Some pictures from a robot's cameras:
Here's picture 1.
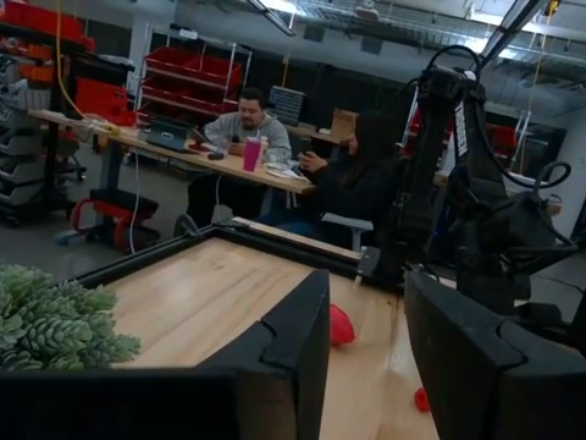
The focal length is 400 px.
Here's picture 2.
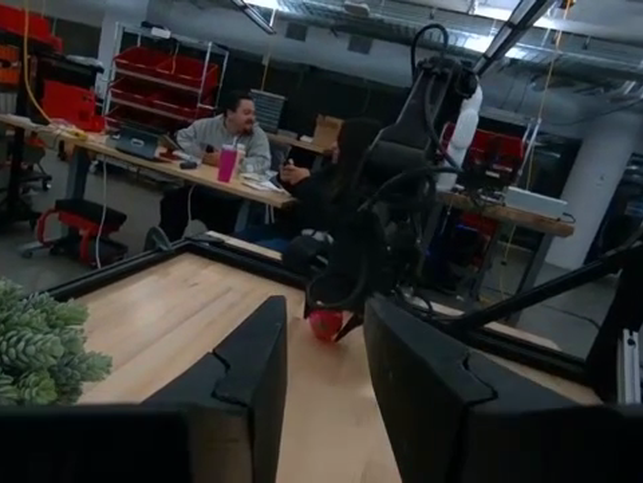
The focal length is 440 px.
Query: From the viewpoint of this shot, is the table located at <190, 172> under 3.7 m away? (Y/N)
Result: Y
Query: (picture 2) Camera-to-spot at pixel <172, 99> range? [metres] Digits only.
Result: 4.12
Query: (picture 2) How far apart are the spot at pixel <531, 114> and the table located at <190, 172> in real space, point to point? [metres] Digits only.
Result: 4.01
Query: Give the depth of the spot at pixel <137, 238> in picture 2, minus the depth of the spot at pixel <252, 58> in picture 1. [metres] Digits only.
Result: -2.04
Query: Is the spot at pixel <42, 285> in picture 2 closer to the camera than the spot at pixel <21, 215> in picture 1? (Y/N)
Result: Y
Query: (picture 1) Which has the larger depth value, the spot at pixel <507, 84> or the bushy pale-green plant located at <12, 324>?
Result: spot at pixel <507, 84>
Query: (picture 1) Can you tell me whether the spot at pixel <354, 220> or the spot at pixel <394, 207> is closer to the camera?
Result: spot at pixel <394, 207>
